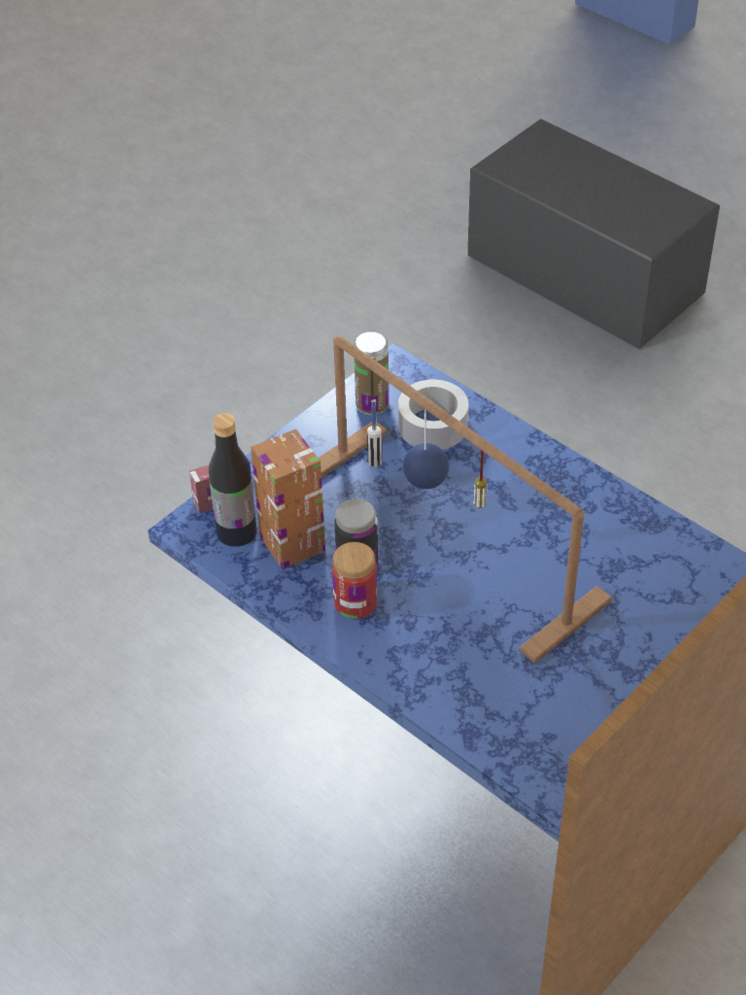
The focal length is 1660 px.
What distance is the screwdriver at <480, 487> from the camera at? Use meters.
2.3

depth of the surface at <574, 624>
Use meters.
2.3

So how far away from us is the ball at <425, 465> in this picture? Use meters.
2.4

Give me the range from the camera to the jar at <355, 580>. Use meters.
2.3

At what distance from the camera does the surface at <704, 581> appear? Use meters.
2.4

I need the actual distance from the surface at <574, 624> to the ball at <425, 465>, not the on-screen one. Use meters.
0.3

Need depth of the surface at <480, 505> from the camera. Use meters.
2.3

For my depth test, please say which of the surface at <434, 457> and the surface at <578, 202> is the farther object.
surface at <578, 202>

